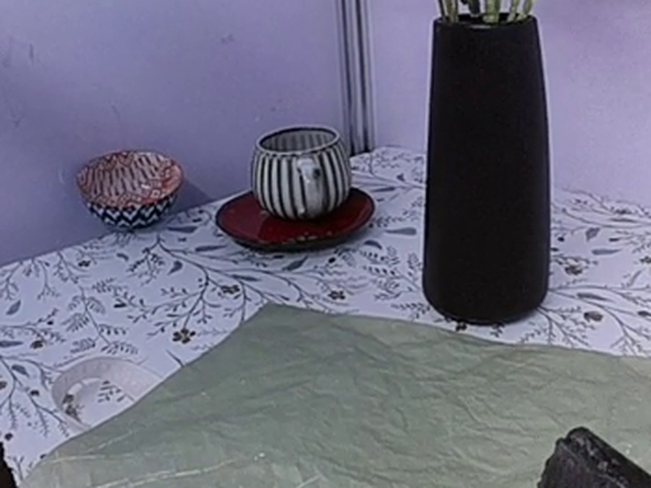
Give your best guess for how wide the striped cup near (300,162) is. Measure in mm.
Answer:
95 mm
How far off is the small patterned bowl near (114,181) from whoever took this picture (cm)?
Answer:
72.0 cm
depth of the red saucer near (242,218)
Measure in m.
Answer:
0.637 m
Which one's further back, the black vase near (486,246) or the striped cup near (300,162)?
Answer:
the striped cup
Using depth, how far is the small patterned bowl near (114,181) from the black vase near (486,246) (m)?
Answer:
0.452 m
